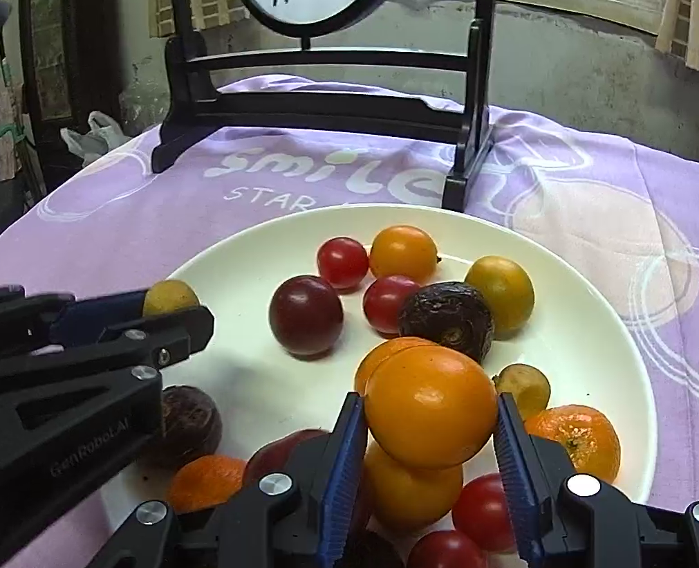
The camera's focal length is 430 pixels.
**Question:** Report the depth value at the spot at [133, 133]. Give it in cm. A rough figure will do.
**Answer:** 125 centimetres

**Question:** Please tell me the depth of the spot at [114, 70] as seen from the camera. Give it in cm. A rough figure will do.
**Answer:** 124 centimetres

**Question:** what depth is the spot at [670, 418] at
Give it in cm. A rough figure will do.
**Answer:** 16 centimetres

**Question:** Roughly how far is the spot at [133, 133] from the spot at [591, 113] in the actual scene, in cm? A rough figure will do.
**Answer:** 136 centimetres

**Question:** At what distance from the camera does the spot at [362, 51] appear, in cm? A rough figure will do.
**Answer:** 34 centimetres

